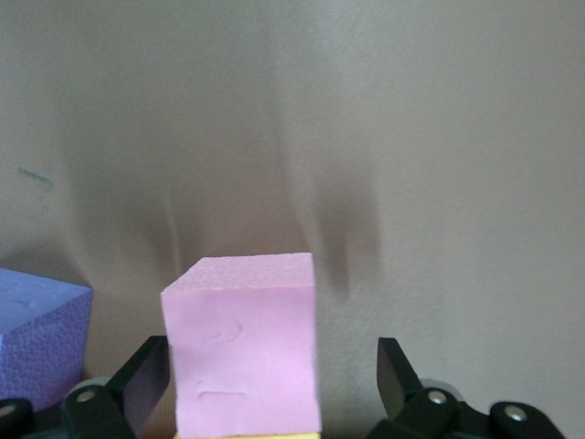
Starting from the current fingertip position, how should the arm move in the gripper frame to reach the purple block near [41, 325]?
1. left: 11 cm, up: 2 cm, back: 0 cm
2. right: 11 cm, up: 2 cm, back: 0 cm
1.
